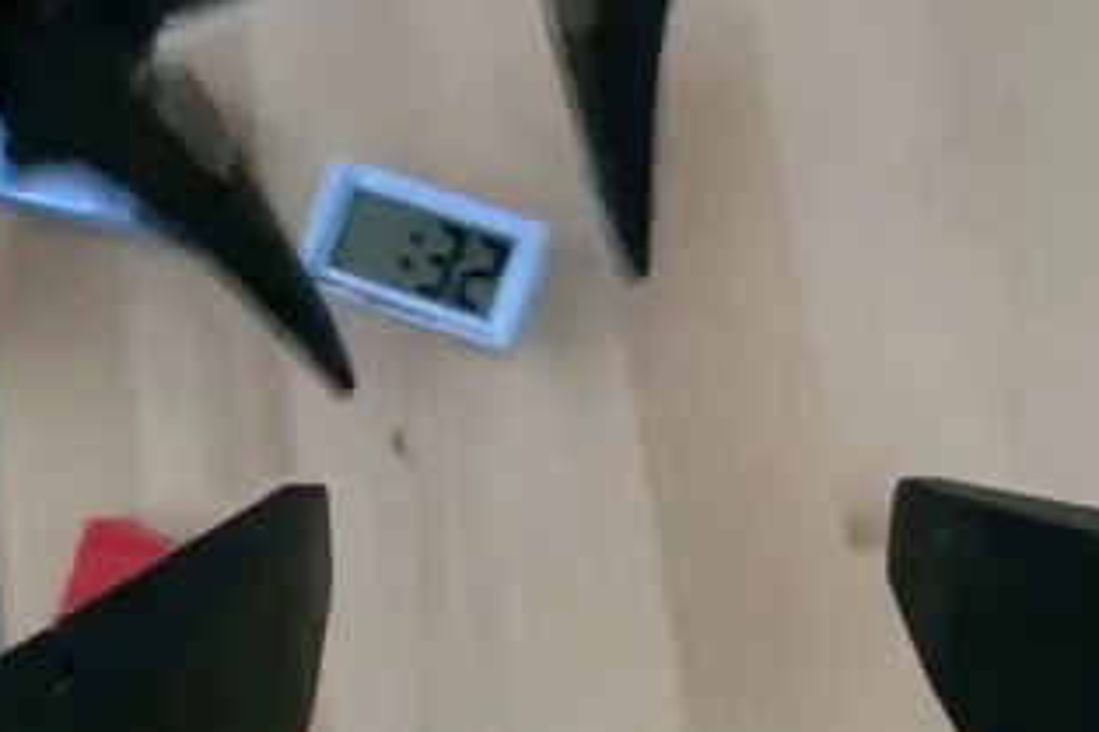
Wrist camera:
(1) How far does the camera sit from the wooden table located at (981,134)?
Solution: The depth is 291 mm.
(2) Tell me how long the small white digital display located at (428,260) is, end to end.
Solution: I make the small white digital display located at (428,260) about 64 mm.
(3) Jaw opening for the small white digital display located at (428,260)?
Solution: 36 mm, roughly.
